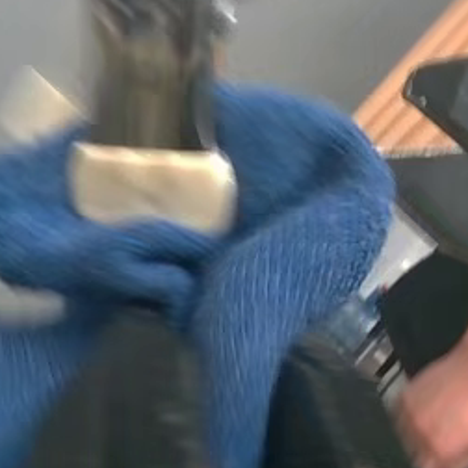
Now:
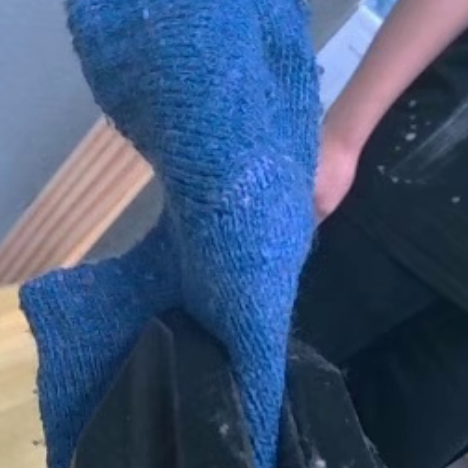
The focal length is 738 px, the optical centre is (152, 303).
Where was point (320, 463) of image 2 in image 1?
on the gripper
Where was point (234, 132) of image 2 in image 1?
moved
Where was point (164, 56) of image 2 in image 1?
moved
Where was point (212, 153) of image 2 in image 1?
moved
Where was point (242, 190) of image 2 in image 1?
moved
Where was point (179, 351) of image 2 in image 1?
on the gripper
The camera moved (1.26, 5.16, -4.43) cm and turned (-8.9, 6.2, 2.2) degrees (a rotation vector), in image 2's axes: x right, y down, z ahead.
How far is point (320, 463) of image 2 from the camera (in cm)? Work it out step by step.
In image 1: it moves with the camera, so can't triangulate
Depth by eye: about 6.7 cm
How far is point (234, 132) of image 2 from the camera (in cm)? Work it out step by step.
In image 1: it moved, so can't triangulate
Depth by eye: about 8.3 cm
